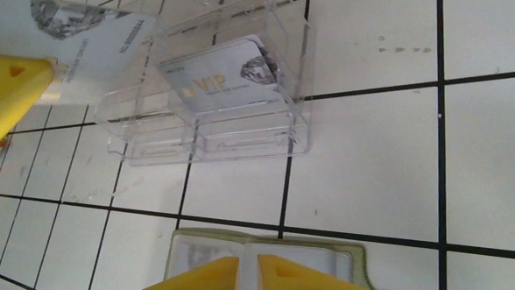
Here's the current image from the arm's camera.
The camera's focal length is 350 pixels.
Which way would a fan aimed from the VIP card at column 222, row 77 at the held card at column 74, row 42 push the air, right or left as seen by the camera? left
To tow the held card at column 74, row 42 toward the nearer side edge of the picture, do you pull it left? yes
Judging sizes from this photo as if everything were the same distance away, would you overestimate or underestimate the size of the VIP card at column 222, row 77 relative to the held card at column 74, row 42? underestimate
